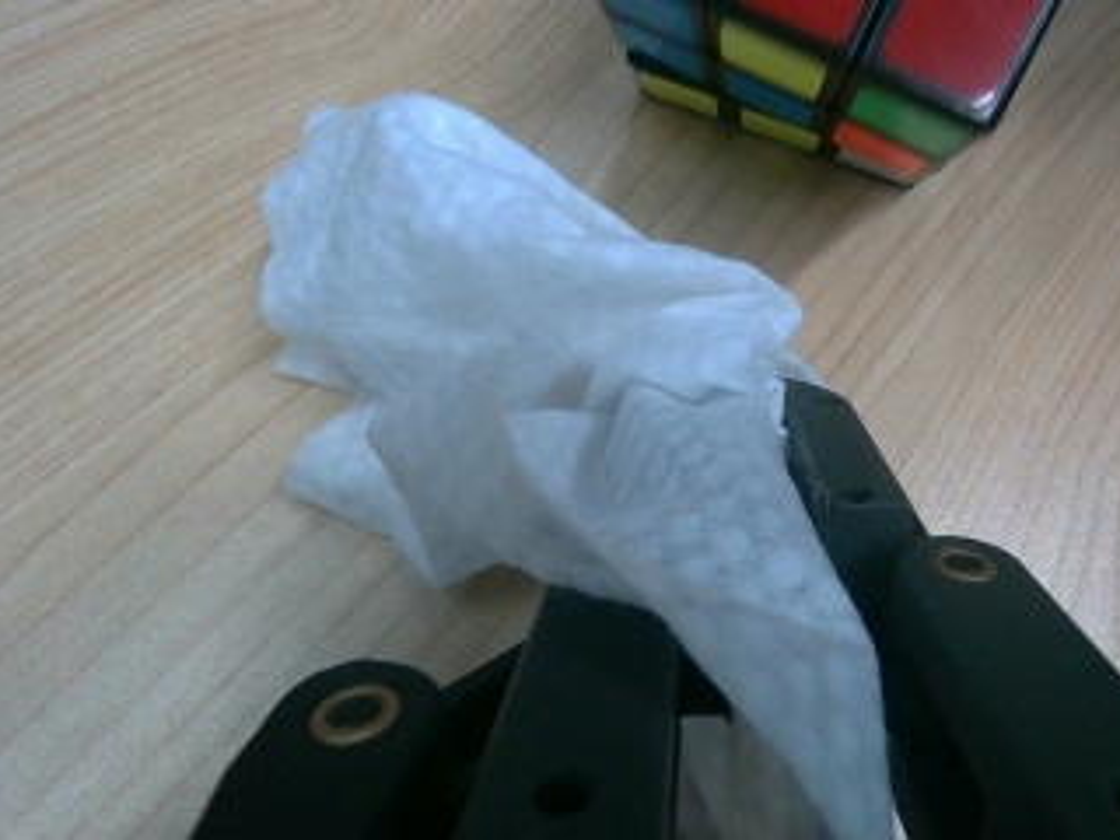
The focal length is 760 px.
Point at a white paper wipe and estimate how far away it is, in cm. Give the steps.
Pixel: (558, 358)
Edge pixels: (536, 576), (735, 262)
Apparent span = sqrt((735 - 536)**2 + (576 - 262)**2) = 372 px
True span ~ 3.9 cm
Depth = focal length * true span / apparent span = 760 * 3.9 / 372 = 8.0 cm
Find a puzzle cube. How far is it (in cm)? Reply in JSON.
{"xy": [806, 78], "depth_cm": 10.5}
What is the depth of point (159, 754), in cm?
9.0
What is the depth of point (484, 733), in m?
0.067
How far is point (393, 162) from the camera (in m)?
0.084
